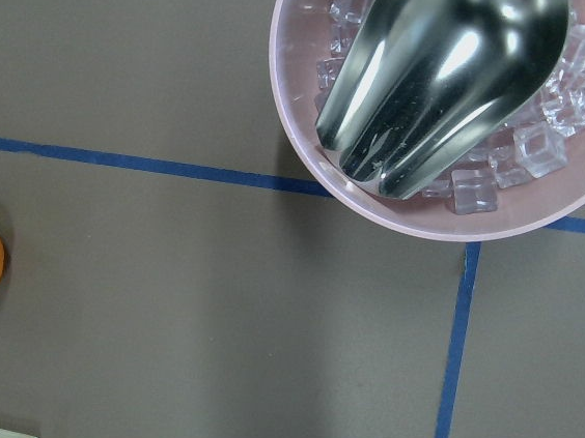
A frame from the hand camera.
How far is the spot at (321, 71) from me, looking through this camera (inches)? approx. 12.4 in
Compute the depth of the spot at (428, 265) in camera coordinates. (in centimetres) approx. 34.7 cm
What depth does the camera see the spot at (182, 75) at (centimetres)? approx. 36.4 cm
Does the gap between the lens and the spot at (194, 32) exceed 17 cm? yes
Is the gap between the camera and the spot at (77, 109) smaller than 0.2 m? no
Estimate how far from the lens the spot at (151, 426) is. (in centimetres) approx. 37.7 cm
